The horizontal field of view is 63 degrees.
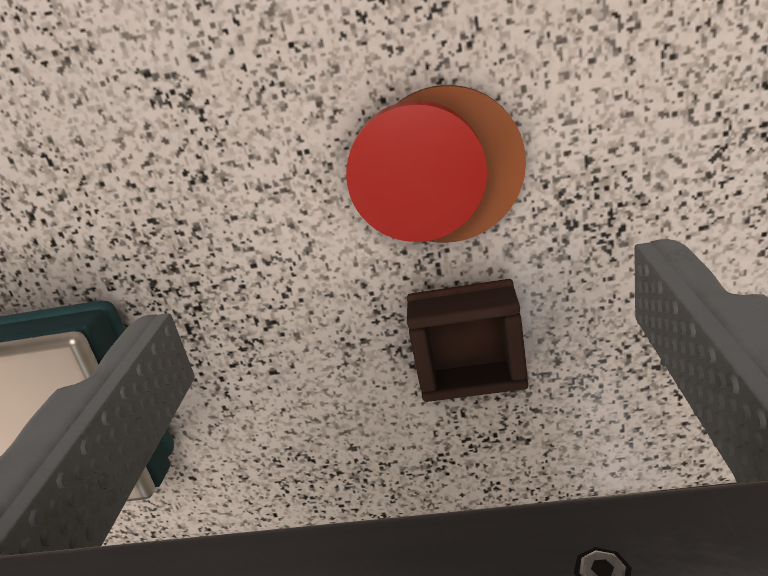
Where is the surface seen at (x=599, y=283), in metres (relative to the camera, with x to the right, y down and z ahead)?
(0.104, -0.002, 0.300)

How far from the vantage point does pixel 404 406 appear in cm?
33.8

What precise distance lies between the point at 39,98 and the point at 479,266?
211 millimetres

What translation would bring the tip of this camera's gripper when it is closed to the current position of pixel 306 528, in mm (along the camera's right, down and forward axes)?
(-12, 19, -87)

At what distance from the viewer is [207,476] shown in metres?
0.368

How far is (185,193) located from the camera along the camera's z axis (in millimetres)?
290

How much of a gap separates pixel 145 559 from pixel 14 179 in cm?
28.0

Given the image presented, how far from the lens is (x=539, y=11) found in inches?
9.79

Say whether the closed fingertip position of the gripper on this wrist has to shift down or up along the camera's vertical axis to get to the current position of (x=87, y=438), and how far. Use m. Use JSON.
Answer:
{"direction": "down", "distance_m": 0.021}

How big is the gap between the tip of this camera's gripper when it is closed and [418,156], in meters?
0.125

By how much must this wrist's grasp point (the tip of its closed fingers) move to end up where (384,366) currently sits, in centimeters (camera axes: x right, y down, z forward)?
(-0.3, 3.5, 17.5)

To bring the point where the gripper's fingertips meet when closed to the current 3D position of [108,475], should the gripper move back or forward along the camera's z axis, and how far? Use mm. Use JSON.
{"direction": "back", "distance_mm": 33}

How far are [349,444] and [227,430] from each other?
0.069m

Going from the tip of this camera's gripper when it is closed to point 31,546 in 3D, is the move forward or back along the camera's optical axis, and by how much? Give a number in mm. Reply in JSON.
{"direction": "back", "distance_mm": 55}

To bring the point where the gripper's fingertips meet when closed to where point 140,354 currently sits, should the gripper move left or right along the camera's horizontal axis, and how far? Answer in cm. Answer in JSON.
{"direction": "left", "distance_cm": 5.7}

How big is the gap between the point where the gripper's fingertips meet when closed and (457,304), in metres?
0.142

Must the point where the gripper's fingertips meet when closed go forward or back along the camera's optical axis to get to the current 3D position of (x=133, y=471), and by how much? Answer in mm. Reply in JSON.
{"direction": "back", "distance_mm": 25}

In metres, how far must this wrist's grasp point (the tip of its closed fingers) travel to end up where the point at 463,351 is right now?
0.170

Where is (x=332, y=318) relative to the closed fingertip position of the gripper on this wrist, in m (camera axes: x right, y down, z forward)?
(-0.030, 0.009, 0.163)

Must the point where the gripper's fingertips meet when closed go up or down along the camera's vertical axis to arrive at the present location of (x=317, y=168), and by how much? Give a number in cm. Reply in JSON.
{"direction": "up", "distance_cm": 6.0}
